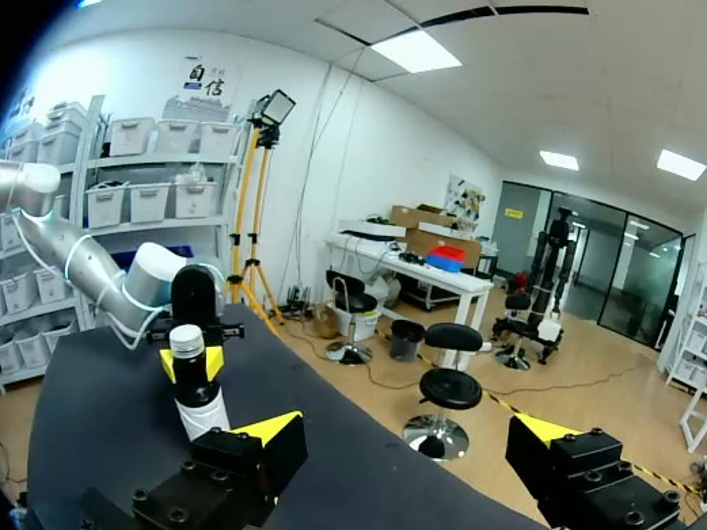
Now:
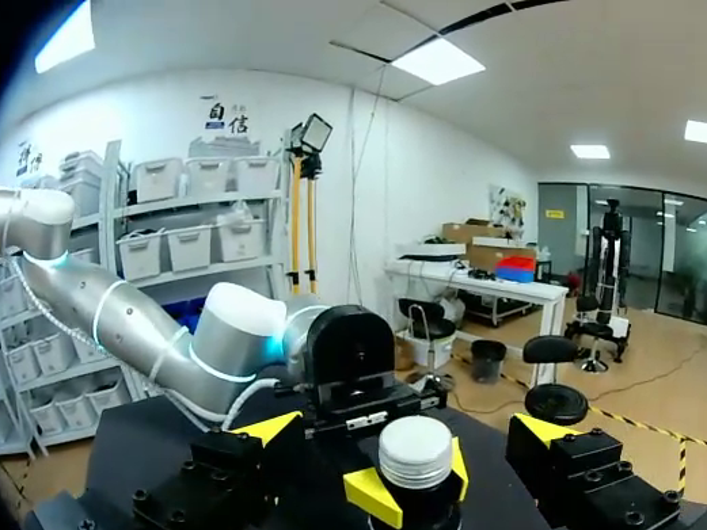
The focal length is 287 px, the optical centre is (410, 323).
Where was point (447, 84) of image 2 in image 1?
[422, 73]
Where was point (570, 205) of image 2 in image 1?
[531, 207]
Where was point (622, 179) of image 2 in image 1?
[588, 193]
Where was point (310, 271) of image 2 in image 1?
[253, 235]
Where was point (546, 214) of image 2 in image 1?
[505, 212]
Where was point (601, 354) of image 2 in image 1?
[526, 353]
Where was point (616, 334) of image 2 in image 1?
[543, 336]
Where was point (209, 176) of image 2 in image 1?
[176, 137]
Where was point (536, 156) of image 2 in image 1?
[504, 155]
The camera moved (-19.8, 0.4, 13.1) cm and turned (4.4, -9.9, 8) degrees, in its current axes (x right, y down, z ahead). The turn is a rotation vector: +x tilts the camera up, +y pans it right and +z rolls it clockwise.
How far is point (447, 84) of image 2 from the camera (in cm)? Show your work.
Match in image 1: (422, 73)
Lens distortion: too large to triangulate
Depth by eye ≈ 205.3 cm
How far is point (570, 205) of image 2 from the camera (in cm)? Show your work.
Match in image 1: (531, 207)
Lens distortion: too large to triangulate
Depth by eye ≈ 456.5 cm
